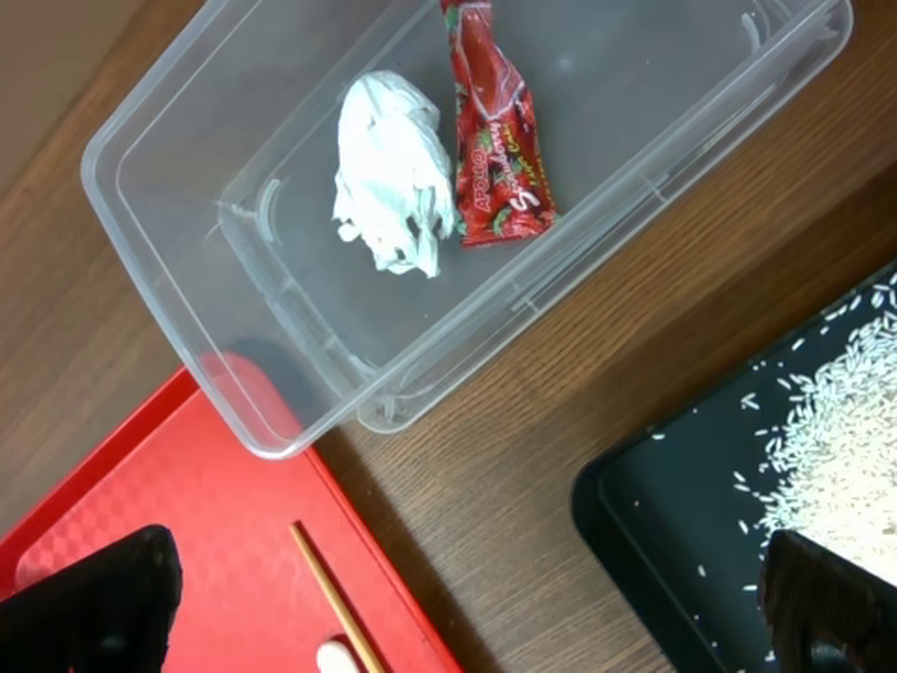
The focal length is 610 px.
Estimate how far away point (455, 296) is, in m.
0.338
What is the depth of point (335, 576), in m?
0.358
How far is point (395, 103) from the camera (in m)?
0.312
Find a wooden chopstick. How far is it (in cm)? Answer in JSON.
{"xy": [348, 619], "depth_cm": 35.3}
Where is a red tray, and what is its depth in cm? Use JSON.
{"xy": [172, 475], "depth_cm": 39.4}
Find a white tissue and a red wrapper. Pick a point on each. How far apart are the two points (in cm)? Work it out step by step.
White tissue: at (393, 159), depth ≈ 31.7 cm
Red wrapper: at (505, 199), depth ≈ 31.1 cm
Gap across the image ≈ 6.2 cm
Depth gap = 31.7 − 31.1 = 0.6 cm
Total distance = √(gap across the image² + depth gap²) = √(6.2² + 0.6²) = 6.2 cm
